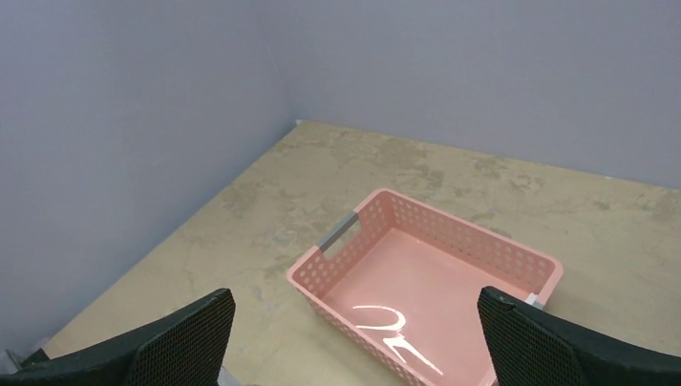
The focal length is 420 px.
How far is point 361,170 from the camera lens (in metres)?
0.84

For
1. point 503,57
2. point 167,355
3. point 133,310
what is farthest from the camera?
point 133,310

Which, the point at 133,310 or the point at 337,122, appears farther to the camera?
the point at 337,122

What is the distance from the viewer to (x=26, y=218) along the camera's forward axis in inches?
27.48

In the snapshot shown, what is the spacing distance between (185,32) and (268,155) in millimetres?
311

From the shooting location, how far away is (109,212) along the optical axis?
2.605 feet

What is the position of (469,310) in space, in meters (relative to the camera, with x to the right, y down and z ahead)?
(0.172, 0.156, 0.545)

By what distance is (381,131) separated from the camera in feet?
3.03

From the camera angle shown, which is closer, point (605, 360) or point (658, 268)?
point (605, 360)

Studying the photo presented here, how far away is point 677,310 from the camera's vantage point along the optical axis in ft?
1.53

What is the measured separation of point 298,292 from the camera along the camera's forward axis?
0.65 meters

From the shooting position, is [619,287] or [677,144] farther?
[677,144]

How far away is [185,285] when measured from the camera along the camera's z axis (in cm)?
73.5

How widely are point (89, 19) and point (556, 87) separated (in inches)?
29.80

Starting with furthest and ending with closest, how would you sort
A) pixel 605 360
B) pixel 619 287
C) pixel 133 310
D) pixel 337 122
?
pixel 337 122 → pixel 133 310 → pixel 619 287 → pixel 605 360

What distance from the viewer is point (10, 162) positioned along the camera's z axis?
0.66 m

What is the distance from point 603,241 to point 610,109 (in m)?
0.19

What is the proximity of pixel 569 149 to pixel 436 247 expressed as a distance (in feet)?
0.92

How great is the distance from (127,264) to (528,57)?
0.82 meters

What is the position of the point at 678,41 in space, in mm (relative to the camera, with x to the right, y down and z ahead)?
(416, -186, 481)

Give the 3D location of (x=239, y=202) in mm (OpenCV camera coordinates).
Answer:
(-209, 19, 874)

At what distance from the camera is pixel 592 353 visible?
76 mm

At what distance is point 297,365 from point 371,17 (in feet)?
1.93
